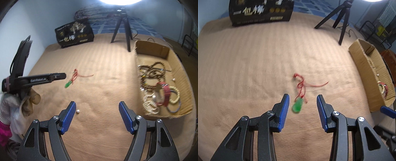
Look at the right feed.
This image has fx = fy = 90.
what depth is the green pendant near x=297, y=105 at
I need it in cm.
approx. 16.6 centimetres
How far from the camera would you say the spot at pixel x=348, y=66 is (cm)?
approx. 24.7 centimetres
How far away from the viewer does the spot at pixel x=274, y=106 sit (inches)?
approx. 3.8 inches
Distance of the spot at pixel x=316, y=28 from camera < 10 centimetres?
no
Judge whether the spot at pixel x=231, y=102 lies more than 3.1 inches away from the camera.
yes
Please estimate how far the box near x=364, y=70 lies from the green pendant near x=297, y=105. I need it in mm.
approx. 230 millimetres
